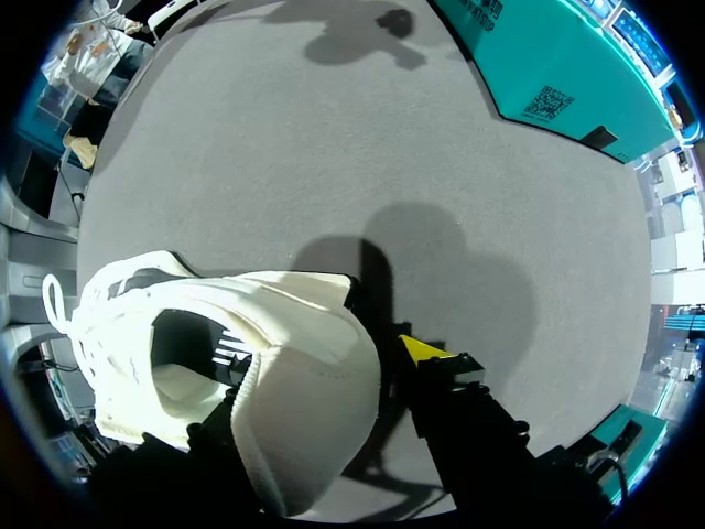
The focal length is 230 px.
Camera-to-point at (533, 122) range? 15.3 cm.
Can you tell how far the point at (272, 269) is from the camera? 15.5 cm.
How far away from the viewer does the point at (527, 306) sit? 14.6 cm.
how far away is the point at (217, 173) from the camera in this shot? 16.5 cm.
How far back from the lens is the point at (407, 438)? 13.9 cm.
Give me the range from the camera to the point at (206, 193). 16.3 cm.
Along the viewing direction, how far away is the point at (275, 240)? 15.7 cm.
